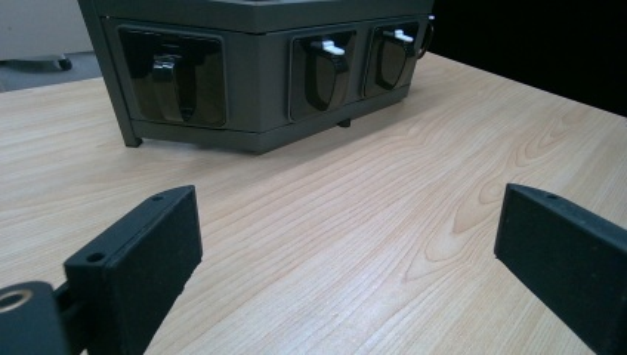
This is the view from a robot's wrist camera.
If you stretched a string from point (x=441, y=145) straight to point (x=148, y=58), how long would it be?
32.0 centimetres
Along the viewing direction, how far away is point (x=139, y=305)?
6.6 centimetres
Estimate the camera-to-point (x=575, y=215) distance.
7.5 centimetres
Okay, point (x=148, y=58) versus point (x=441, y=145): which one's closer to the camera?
point (x=148, y=58)
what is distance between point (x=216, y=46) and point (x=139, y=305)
24.4 centimetres
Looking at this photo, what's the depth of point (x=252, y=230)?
24.7 centimetres
